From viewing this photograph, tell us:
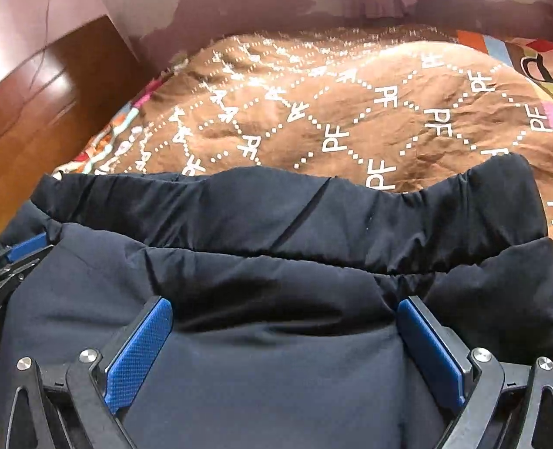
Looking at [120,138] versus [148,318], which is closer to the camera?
[148,318]

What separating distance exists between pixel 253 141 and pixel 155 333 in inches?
9.83

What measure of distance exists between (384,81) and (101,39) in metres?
1.204

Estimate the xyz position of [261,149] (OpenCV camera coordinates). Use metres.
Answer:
(-0.017, -0.083, 0.290)

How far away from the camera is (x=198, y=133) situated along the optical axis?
1.084 ft

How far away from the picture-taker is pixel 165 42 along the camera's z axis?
90.5cm

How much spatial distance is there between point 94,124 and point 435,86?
1.107 metres

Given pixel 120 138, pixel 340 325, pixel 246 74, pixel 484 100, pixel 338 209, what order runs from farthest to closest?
pixel 120 138, pixel 246 74, pixel 484 100, pixel 338 209, pixel 340 325

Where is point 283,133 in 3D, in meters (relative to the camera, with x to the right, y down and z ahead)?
(0.007, -0.101, 0.286)

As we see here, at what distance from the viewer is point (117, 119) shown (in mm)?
634

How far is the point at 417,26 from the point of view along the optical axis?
480 millimetres

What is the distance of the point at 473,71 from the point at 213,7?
0.972 m

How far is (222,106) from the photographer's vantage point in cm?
35.9

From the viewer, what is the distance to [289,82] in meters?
0.349

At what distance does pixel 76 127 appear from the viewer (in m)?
0.755

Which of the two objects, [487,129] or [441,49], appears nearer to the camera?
[487,129]

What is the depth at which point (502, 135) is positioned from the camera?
5.98 inches

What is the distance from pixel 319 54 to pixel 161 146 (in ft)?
1.317

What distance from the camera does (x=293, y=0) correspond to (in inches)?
26.09

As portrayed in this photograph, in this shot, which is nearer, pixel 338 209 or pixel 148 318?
pixel 148 318

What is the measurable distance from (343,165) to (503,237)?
0.526 ft

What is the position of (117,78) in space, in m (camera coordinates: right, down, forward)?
(-0.695, -0.628, 0.878)

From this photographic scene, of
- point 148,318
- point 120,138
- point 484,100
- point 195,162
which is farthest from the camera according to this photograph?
point 120,138
